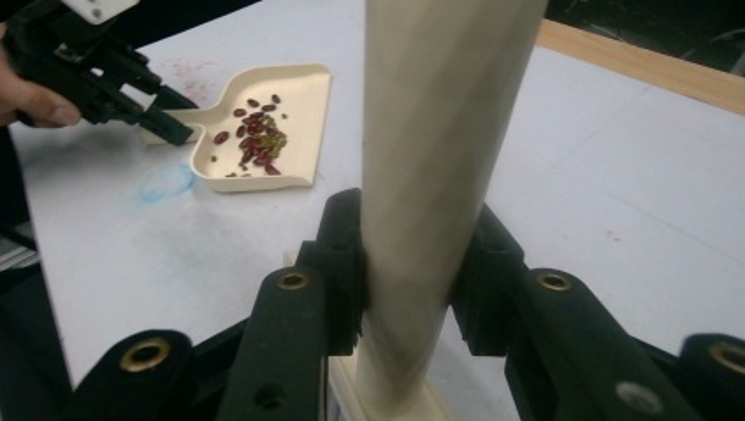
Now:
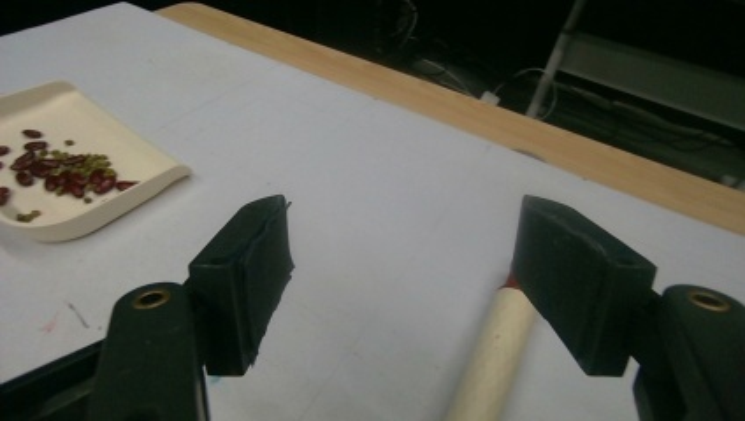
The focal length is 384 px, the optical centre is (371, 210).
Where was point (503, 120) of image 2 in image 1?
[672, 68]
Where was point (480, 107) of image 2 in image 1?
[647, 57]
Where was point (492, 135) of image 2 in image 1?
[654, 82]
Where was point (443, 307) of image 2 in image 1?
[576, 203]
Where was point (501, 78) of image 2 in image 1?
[694, 42]
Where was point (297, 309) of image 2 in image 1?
hidden
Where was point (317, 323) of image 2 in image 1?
hidden
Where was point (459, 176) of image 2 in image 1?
[610, 111]
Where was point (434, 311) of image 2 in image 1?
[568, 204]
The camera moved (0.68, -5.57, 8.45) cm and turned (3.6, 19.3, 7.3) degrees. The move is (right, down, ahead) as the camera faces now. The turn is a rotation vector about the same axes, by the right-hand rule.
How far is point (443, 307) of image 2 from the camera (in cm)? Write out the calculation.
In image 1: (576, 203)
Lens distortion: small
Corrected for the turn = (576, 203) rotated by (-3.6, -19.3, -7.3) degrees = (430, 211)
Disparity in y = 211 - 307 = -96 px
Pixels from centre = 211 - 210 = 1 px
Depth = (focal length * move down - pixels from centre * move ahead) / disparity = (384 * (-5.57) - 1 * 8.45) / (-96) = (-2138.88 - 8.45) / (-96) = -2147.33 / (-96) = 22.4 cm
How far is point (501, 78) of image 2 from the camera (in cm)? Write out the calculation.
In image 1: (694, 42)
Lens distortion: small
Corrected for the turn = (694, 42) rotated by (-3.6, -19.3, -7.3) degrees = (496, 72)
Disparity in y = 72 - 78 = -6 px, too small to triangulate
Depth ≈ 162.8 cm
